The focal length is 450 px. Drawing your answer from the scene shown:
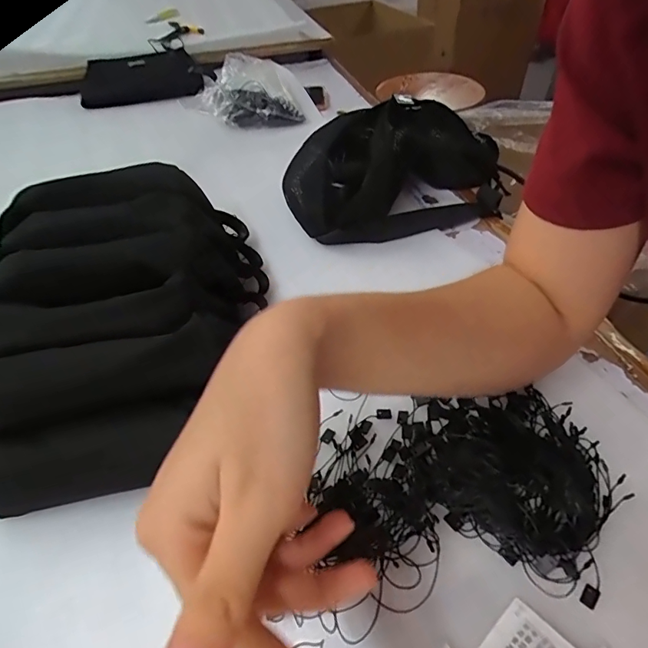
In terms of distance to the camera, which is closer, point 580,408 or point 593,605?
point 593,605

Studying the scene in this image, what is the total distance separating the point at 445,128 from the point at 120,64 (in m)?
0.53

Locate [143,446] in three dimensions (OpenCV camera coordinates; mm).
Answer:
(-109, 74, 272)

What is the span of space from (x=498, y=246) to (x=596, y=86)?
24.4 cm

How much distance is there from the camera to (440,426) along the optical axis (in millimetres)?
307

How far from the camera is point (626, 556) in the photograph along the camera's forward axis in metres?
0.25

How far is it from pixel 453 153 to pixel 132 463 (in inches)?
18.02

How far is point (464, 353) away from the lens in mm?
261

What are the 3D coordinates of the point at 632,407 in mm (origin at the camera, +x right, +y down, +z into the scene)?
(221, 60, 324)

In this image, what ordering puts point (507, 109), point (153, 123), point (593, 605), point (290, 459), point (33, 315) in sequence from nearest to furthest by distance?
1. point (290, 459)
2. point (593, 605)
3. point (33, 315)
4. point (153, 123)
5. point (507, 109)

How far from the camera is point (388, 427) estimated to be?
312 mm

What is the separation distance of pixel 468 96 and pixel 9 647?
1342mm

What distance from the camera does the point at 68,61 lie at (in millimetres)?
661

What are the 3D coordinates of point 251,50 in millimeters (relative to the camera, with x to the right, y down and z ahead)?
(-120, -454, 749)

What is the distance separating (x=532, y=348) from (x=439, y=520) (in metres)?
0.12

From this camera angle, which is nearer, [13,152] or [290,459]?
[290,459]

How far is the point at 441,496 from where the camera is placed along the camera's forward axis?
0.27m

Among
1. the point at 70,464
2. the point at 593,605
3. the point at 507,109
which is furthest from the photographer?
the point at 507,109

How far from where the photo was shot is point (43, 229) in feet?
1.13

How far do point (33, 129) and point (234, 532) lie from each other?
84.2cm

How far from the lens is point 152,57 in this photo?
723 mm

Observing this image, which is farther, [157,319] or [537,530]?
[157,319]

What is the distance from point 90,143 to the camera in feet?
2.55
